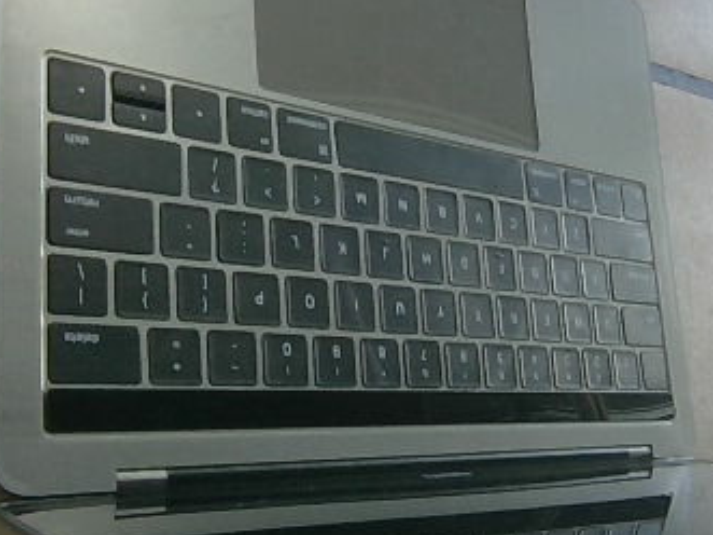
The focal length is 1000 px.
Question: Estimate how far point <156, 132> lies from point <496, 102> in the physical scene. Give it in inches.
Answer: 6.1

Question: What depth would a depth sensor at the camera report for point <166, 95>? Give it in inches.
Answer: 12.1

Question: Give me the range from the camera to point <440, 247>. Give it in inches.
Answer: 14.3

